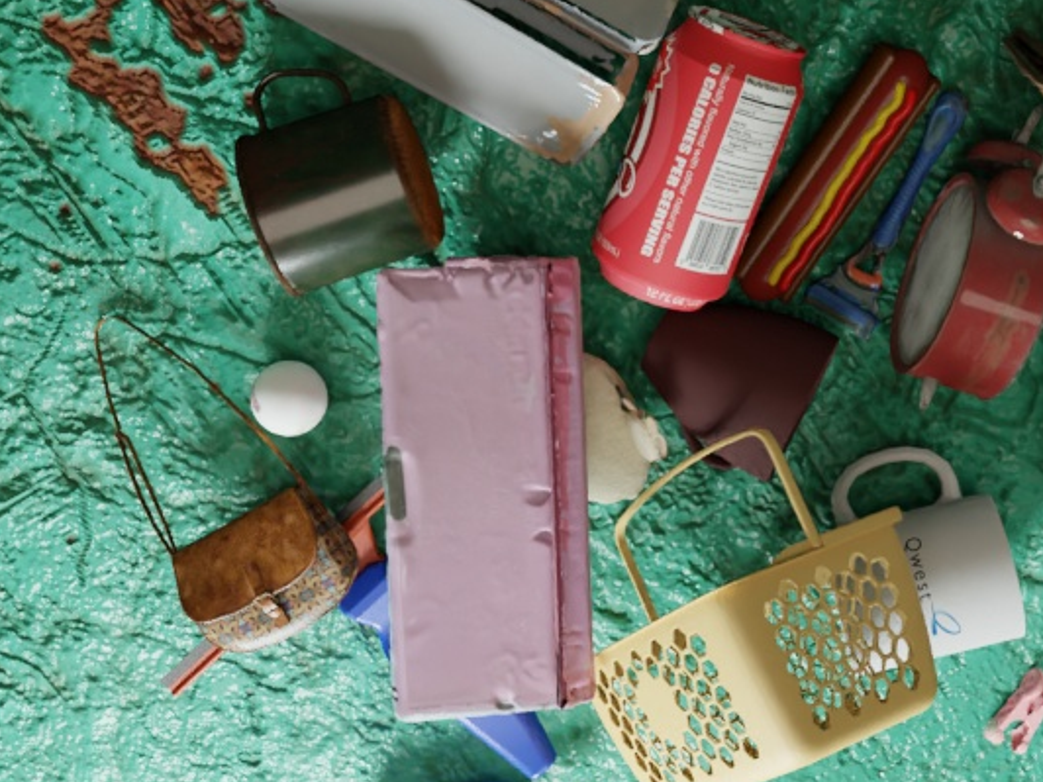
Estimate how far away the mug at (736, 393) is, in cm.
96.7
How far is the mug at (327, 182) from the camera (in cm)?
90.1
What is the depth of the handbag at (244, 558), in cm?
95.9
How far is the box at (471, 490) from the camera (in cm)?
91.2
